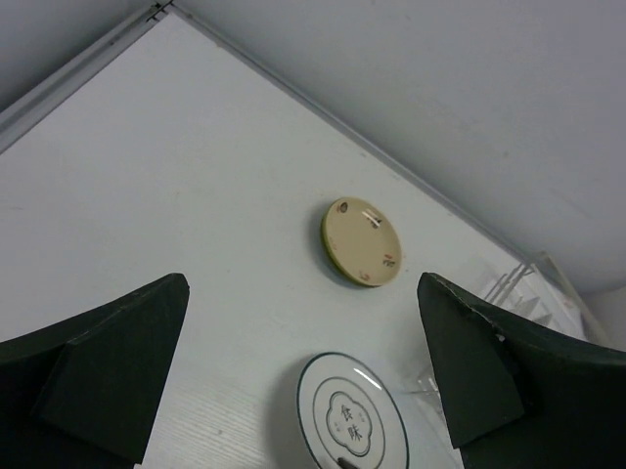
Question: How far is the white plate at column 350, row 420 from the tan plate at column 362, row 241? Use cm. Round it. Say it as you would aloud.
Answer: twenty-six centimetres

Question: How much is the width of the tan plate at column 362, row 241? Use cm. Round it. Say it as you would aloud.
Answer: fifteen centimetres

Question: I want to know how far the tan plate at column 362, row 241 is from the camera. Use cm. Round it. Say it as you would aloud.
Answer: sixty centimetres

